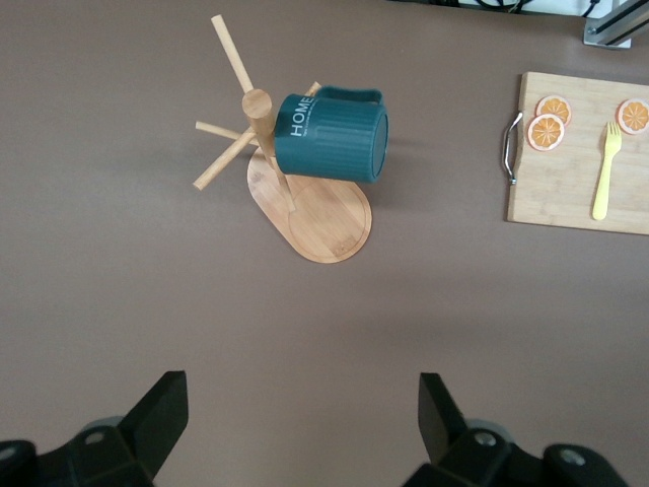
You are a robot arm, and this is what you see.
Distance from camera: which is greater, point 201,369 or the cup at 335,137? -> Point 201,369
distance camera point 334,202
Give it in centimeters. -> 61.1 cm
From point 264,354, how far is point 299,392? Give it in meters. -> 0.084 m
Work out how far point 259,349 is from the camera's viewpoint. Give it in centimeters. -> 62.0 cm
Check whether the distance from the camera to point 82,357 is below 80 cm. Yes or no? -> Yes
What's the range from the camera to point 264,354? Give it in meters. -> 0.621 m
